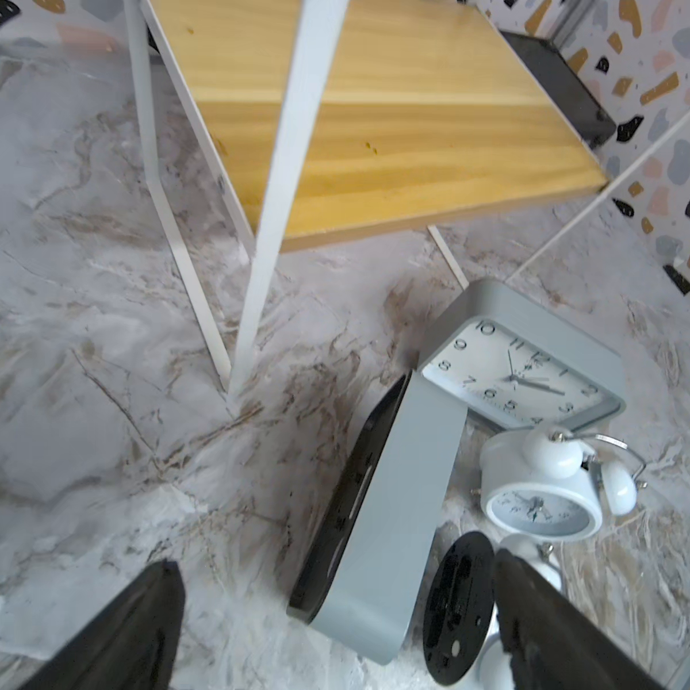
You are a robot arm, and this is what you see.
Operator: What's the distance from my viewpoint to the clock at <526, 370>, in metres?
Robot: approximately 0.309 metres
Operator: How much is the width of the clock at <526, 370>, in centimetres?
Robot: approximately 15.3 centimetres
